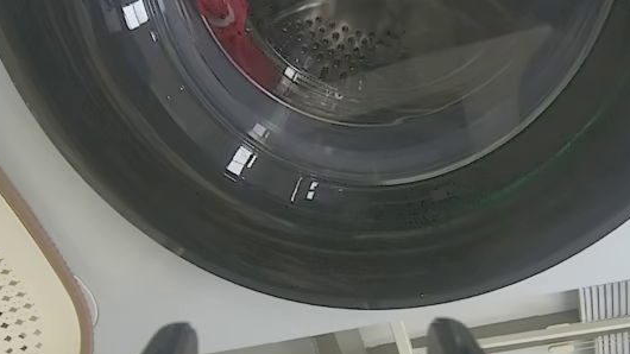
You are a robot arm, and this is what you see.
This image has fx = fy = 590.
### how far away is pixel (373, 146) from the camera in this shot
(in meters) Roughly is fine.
0.45

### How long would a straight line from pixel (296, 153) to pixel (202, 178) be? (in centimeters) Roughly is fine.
8

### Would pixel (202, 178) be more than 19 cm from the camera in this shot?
yes

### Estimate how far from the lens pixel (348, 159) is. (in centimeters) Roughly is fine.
44

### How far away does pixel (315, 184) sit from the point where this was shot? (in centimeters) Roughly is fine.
43

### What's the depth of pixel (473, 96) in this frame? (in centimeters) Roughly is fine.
43

